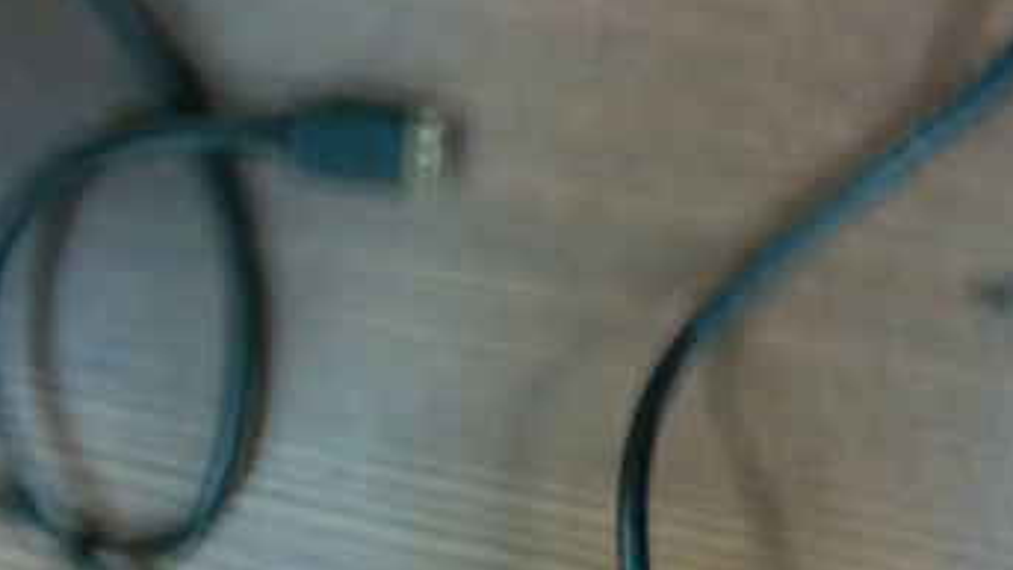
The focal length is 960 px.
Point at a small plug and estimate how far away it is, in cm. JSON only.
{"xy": [373, 143], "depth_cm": 17.8}
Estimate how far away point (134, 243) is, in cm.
20.3
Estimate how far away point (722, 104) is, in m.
0.17
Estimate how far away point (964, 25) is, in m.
0.15
